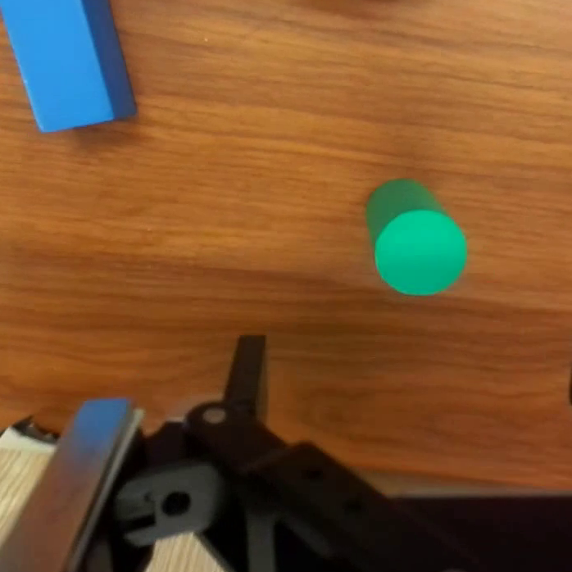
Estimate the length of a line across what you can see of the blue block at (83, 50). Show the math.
Real span ≈ 3.7 cm
Edge pixels: (19, 67), (119, 41)
Span in pixels = sqrt((119 - 19)^2 + (67 - 41)^2) = 103 px
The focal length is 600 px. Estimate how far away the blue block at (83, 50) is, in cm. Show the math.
Distance from the camera = focal length * real span / span in pixels = 600 * 3.7 / 103 = 21.6 cm
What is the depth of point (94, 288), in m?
0.266
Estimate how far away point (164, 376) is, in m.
0.278
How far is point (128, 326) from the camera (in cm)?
27.1
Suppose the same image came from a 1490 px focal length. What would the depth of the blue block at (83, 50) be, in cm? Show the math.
Distance from the camera = focal length * real span / span in pixels = 1490 * 3.7 / 103 = 53.5 cm
